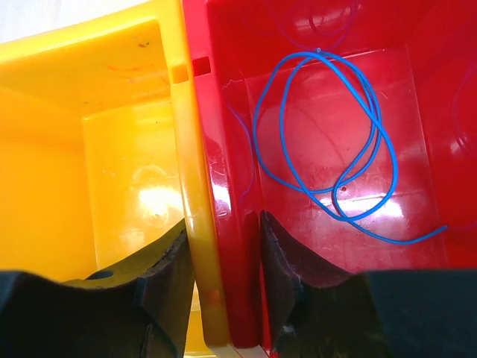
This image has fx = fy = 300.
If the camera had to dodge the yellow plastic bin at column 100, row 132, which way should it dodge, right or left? right
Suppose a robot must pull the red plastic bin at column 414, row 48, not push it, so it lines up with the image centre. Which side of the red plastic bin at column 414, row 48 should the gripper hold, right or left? left
